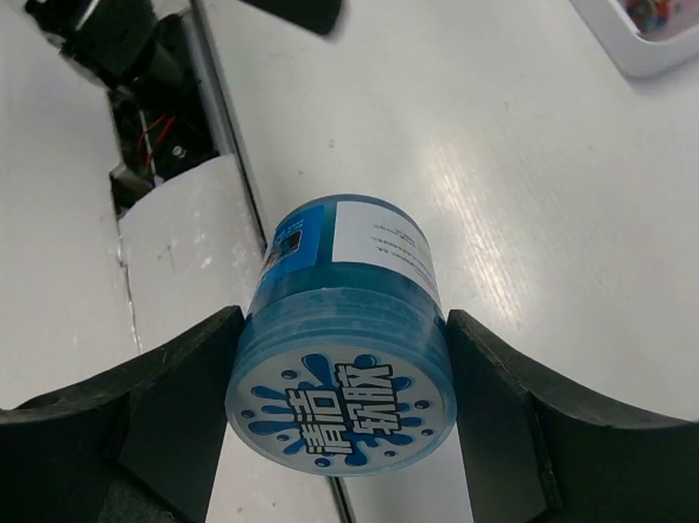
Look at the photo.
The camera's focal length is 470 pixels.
- Range to the point at [127, 278]?
- ~18.6 inches
- How far from the point at [65, 121] is the point at [81, 346]?
- ~10.6 inches
- Find the distance between the point at [101, 254] and the camera.
- ~19.3 inches
- Now find how far the point at [348, 279] is from the point at [116, 89].
- ~16.3 inches
- Which of these two is further from the camera: the point at [348, 279], the point at [116, 89]?
- the point at [116, 89]
- Any idea how far the point at [127, 278] is from the point at [101, 254]?
- ~1.8 inches
- Under 1.7 inches from the camera, the point at [515, 503]? Return a boolean.
- false
- Estimate the distance from the camera to the point at [65, 121].
- ~21.6 inches
